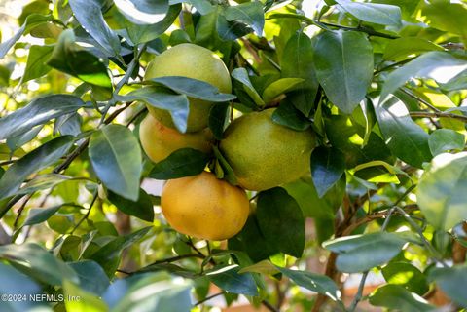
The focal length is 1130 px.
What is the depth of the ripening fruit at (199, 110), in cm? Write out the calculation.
Opposite edges: (187, 43), (187, 132)
Actual size ≈ 6.8 cm
Size in pixels = 132 - 43 = 89 px
Depth = focal length * actual size / size in pixels = 1130 * 6.8 / 89 = 86.3 cm
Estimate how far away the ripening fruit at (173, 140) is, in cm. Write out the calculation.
Opposite edges: (139, 130), (211, 149)
Actual size ≈ 6.0 cm
Size in pixels = sqrt((211 - 139)^2 + (149 - 130)^2) = 74 px
Depth = focal length * actual size / size in pixels = 1130 * 6.0 / 74 = 91.6 cm
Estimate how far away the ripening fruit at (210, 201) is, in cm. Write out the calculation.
Opposite edges: (160, 206), (250, 206)
Actual size ≈ 7.0 cm
Size in pixels = 250 - 160 = 90 px
Depth = focal length * actual size / size in pixels = 1130 * 7.0 / 90 = 87.9 cm
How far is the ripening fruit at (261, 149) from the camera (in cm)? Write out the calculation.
Opposite edges: (219, 147), (314, 147)
Actual size ≈ 7.4 cm
Size in pixels = 314 - 219 = 95 px
Depth = focal length * actual size / size in pixels = 1130 * 7.4 / 95 = 88.0 cm
